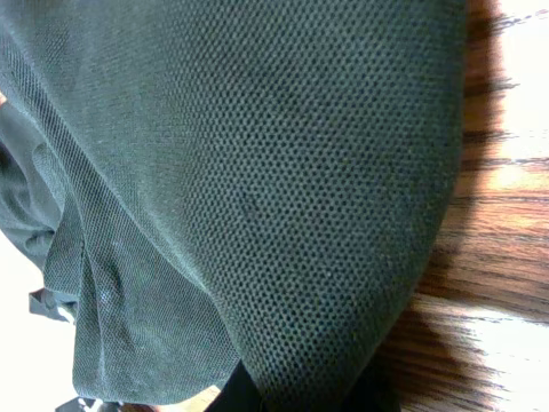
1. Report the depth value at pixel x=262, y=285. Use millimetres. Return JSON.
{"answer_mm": 74}
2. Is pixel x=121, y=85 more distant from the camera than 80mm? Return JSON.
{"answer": true}
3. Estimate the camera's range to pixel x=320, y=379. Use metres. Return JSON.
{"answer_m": 0.065}
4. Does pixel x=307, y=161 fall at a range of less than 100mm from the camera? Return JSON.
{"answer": true}
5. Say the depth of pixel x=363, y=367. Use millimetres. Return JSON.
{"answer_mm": 76}
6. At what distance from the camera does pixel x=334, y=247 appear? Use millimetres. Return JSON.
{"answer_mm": 69}
